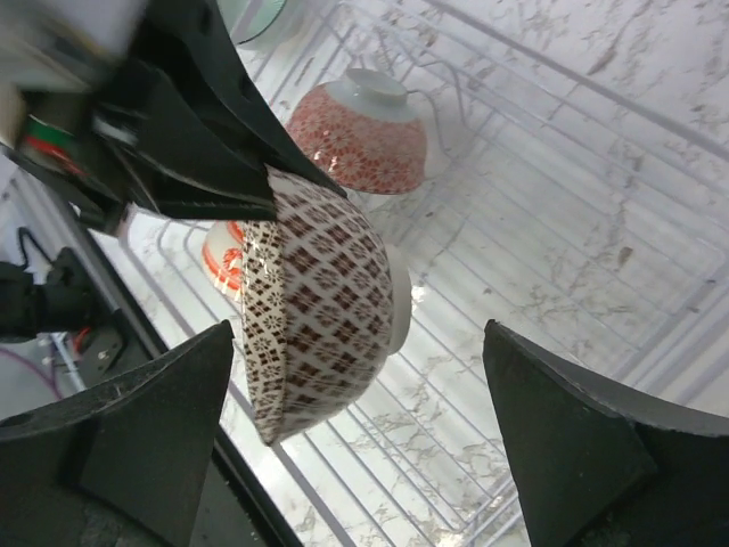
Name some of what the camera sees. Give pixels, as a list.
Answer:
- green bowl [262, 13]

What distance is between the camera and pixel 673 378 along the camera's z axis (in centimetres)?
30.2

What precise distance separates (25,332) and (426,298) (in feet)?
1.531

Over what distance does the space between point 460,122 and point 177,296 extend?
376 mm

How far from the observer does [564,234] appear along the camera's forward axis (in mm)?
341

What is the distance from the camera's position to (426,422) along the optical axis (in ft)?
1.244

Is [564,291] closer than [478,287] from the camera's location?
Yes

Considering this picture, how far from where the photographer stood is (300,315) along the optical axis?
0.141 m

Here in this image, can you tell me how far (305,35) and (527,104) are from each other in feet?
0.834

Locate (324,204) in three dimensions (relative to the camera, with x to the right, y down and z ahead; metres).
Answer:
(-0.014, -0.026, 0.165)

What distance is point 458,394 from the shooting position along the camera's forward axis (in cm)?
36.9

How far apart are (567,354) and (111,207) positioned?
12.25 inches

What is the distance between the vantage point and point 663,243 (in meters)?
0.311

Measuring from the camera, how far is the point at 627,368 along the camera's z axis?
1.033ft

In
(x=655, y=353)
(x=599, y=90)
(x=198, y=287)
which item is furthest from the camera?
(x=198, y=287)

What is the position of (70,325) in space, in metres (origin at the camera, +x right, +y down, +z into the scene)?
(-0.378, 0.066, 0.570)

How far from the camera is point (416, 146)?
31.9cm

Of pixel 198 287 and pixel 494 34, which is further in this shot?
pixel 198 287
